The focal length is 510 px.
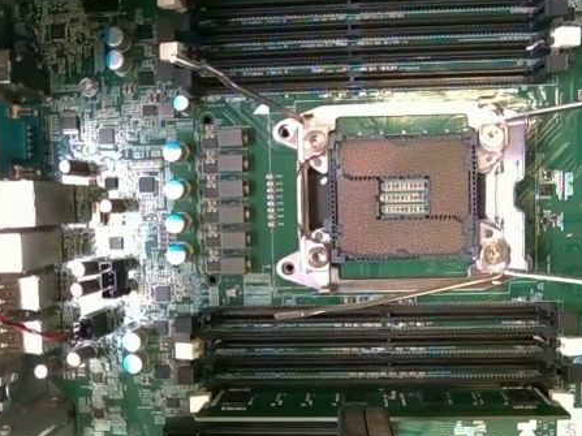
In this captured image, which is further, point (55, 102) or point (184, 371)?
point (55, 102)

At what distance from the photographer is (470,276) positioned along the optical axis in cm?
20.5

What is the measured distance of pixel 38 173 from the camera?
0.23 metres

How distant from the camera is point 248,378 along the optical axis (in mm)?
219

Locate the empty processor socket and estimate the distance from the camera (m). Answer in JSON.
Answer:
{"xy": [393, 201], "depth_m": 0.208}

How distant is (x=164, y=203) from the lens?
222mm

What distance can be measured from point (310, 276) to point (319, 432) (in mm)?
65

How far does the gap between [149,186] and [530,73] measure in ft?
0.53

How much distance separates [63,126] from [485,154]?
17.7 cm

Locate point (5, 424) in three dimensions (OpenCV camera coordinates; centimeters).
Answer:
(-11.5, 8.3, 21.0)

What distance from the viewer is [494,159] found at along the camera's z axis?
0.662ft

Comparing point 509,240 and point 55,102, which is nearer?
point 509,240

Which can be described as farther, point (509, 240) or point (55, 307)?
point (55, 307)

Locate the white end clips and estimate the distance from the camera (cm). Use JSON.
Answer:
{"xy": [572, 346], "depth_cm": 18.6}

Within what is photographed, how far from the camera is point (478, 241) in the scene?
0.667 ft

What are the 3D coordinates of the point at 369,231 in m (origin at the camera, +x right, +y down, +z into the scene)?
(0.032, 0.005, 0.209)

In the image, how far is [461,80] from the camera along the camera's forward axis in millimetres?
202

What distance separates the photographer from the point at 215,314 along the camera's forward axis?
0.21 meters

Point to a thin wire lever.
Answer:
(391, 296)

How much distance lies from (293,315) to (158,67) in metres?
0.12
